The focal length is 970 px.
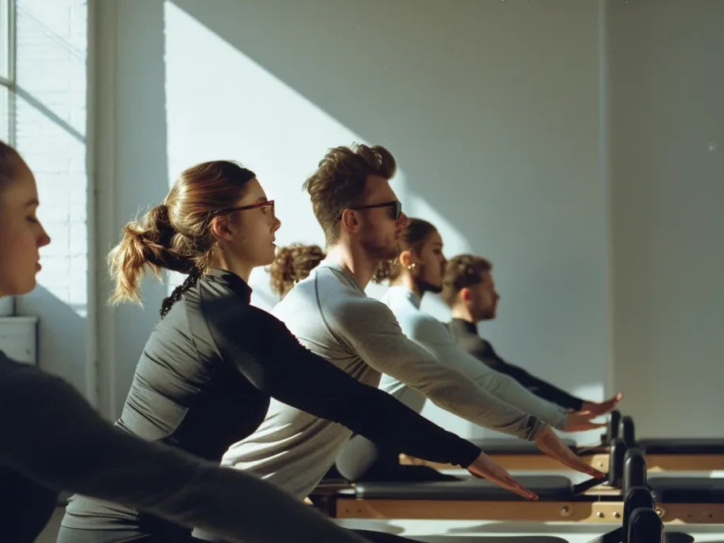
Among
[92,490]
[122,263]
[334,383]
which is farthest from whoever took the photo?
[122,263]

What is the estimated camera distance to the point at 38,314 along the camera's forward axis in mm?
5194

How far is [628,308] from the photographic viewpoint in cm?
571

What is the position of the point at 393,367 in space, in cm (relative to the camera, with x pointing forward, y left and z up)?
(215, -7, -21)

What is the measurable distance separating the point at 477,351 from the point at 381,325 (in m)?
2.57

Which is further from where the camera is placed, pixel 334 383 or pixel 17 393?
pixel 334 383

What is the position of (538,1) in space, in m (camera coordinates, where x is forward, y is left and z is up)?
(5.52, -1.01, 1.54)

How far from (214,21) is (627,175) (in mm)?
2594

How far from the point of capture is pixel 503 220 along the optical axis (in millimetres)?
5549

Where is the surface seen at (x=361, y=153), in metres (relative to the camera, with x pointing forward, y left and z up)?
(2.47, 0.00, 0.30)

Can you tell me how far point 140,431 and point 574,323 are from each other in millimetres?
4242

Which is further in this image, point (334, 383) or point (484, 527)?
point (484, 527)

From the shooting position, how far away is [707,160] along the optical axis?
570 centimetres

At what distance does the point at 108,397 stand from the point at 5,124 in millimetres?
1572

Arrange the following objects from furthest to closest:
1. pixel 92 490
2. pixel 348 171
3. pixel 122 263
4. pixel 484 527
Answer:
pixel 484 527, pixel 348 171, pixel 122 263, pixel 92 490

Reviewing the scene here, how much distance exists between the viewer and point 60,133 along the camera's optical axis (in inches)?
208

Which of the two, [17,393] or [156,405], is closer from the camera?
[17,393]

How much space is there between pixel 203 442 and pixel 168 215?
1.82 ft

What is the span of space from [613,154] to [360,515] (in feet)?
10.7

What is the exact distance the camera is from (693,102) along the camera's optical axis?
5.73 meters

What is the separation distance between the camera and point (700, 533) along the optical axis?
3876mm

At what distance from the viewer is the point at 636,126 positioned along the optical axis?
5.73 metres

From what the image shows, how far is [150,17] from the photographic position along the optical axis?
5.65m
